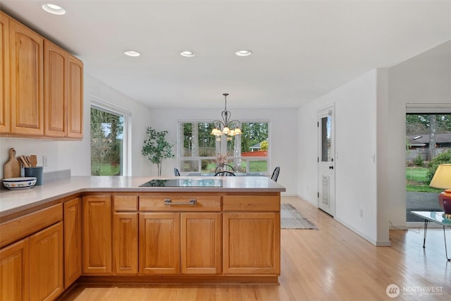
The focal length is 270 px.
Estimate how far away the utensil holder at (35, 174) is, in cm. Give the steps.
Edge pixels: (24, 175), (43, 175)
True span ~ 17.6 cm
Span in the image = 43 - 24 = 19 px
Distance from the camera = focal length * true span / span in the image = 270 * 17.6 / 19 = 250.1 cm
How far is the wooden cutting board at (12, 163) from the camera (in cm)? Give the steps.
Edge pixels: (11, 147), (11, 177)
True span ~ 26.7 cm
Span in the image = 177 - 147 = 30 px
Distance from the camera = focal length * true span / span in the image = 270 * 26.7 / 30 = 240.3 cm
